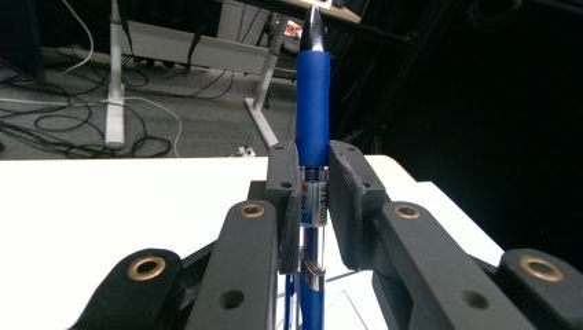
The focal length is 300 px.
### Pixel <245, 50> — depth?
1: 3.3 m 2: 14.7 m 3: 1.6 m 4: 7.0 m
3

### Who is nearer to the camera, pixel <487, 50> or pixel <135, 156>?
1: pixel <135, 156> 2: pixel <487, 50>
2

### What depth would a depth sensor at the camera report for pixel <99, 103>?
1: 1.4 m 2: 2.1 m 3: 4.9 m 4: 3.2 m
1

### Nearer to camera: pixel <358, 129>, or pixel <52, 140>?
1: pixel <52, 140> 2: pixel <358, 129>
1

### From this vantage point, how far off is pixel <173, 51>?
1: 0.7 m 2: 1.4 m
2

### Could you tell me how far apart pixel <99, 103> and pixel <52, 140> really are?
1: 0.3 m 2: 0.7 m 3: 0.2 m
1

